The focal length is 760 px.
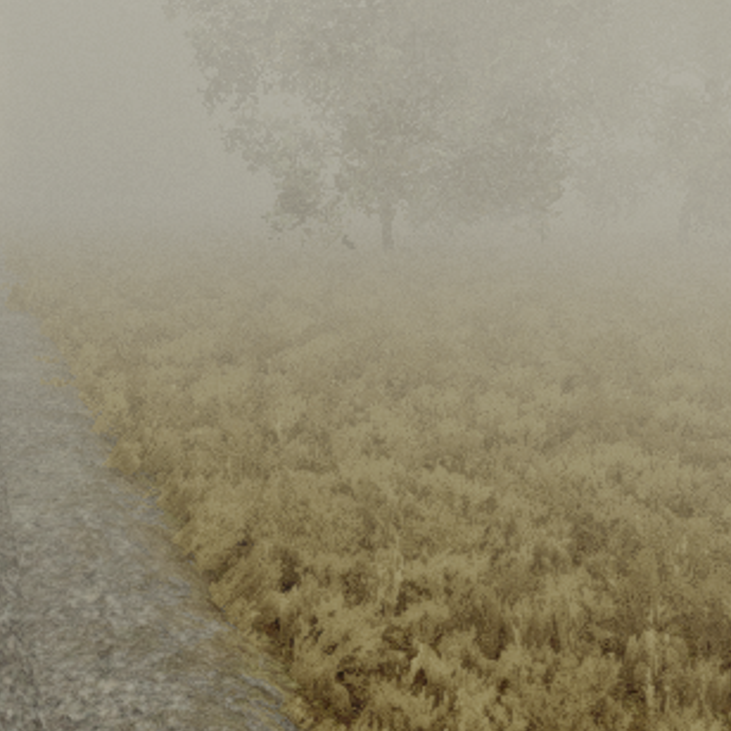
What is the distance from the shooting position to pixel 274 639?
5264 millimetres

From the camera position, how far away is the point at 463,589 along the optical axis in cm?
527

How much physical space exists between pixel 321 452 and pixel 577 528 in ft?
9.03

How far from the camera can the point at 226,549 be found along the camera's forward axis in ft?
19.5

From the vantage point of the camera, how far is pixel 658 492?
7.05m

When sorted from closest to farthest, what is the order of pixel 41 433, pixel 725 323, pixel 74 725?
1. pixel 74 725
2. pixel 41 433
3. pixel 725 323

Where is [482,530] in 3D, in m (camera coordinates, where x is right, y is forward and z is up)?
(0.96, 6.14, -1.37)

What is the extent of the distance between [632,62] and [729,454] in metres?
28.4

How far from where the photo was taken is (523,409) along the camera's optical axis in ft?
31.8

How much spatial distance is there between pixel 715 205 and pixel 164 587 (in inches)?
1261

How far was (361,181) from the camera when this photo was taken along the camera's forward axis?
80.8ft

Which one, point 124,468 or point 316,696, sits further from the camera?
point 124,468

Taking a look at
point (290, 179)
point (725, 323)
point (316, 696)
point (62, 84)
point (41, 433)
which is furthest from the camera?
point (62, 84)

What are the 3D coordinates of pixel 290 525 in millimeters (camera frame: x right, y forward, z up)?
(-627, 6207, -1356)

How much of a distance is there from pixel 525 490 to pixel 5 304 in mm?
12731

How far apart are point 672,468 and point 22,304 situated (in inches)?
528

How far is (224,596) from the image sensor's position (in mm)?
5023

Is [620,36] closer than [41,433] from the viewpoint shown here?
No

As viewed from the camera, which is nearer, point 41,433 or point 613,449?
point 613,449

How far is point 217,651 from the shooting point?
4.46m

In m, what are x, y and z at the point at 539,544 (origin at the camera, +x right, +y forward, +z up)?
(1.47, 6.33, -1.54)

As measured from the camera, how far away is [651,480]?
701cm
